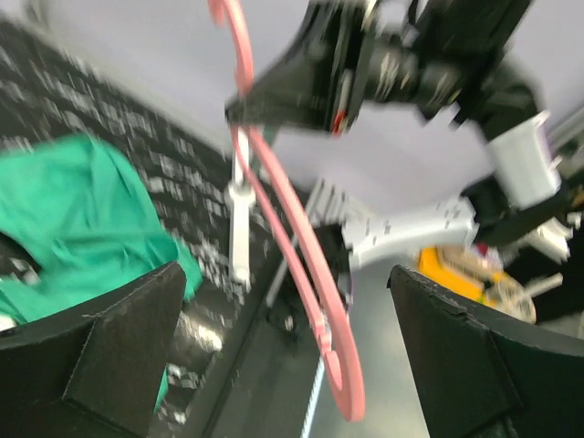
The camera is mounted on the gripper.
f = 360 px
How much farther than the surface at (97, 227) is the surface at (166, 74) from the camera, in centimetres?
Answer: 33.7 cm
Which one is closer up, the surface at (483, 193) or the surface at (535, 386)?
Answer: the surface at (535, 386)
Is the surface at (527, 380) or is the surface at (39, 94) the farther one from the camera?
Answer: the surface at (39, 94)
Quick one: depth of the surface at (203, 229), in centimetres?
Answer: 59.9 cm
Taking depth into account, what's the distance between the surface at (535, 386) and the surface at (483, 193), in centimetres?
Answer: 50.8 cm
